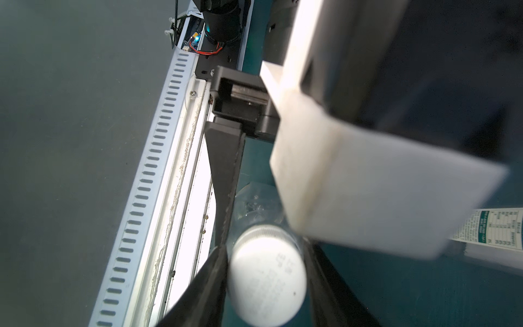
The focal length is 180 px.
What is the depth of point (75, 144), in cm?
28.6
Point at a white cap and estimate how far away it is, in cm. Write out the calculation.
Location: (265, 275)
Edge pixels: (227, 275), (306, 275)
Apparent size = 306 − 227 = 79 px
Real size ≈ 3.8 cm
Distance from the camera = focal length × real size ÷ apparent size = 180 × 3.8 ÷ 79 = 8.7 cm
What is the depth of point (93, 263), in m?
0.244
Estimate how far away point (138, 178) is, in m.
0.279
